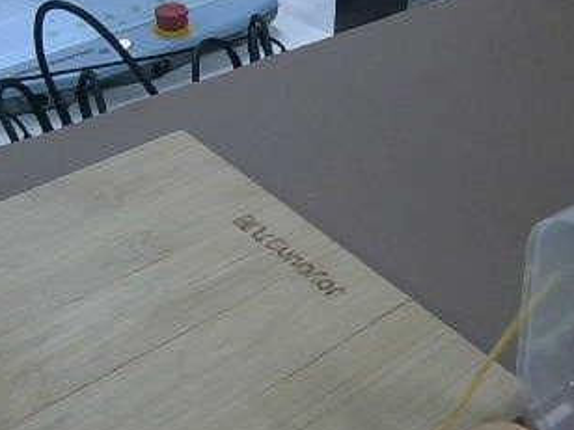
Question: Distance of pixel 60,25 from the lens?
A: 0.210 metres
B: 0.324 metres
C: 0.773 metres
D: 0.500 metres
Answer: C

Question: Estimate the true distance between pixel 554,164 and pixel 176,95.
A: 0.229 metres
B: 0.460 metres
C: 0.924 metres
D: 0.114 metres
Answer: A

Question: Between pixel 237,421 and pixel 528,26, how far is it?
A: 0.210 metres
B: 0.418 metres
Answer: B

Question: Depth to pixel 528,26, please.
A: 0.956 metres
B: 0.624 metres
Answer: B

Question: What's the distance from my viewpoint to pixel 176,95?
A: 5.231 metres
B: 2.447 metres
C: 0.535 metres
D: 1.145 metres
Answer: C

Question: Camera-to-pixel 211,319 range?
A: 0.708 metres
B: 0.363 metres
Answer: B

